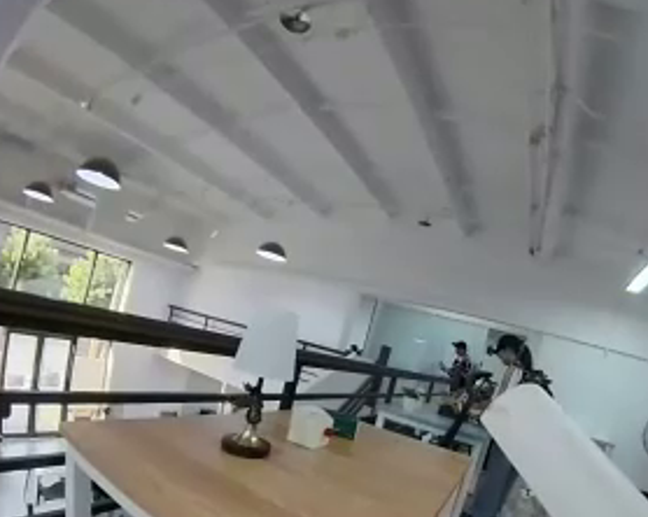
[request] camera to point (378, 173) distance pls
Answer in m. Digits only.
[reply] 5.4
[request] Measured from the camera, is point (339, 380) farther than point (168, 178)?
[reply] No.
[request] distance from point (467, 71) to point (339, 380) in m? Digits only.
[reply] 3.6
[request] Checking: how far is point (476, 378) from my camera right now in m? Digits only.
[reply] 1.7
[request] Does point (194, 147) or point (467, 71) sit farther from the camera?
[reply] point (194, 147)
[request] What depth would a depth sensor at the camera report for point (539, 215) in m? Digits only.
[reply] 4.0
[request] For the log: distance between point (476, 378) and point (194, 147) in m? Digits only.
[reply] 5.5
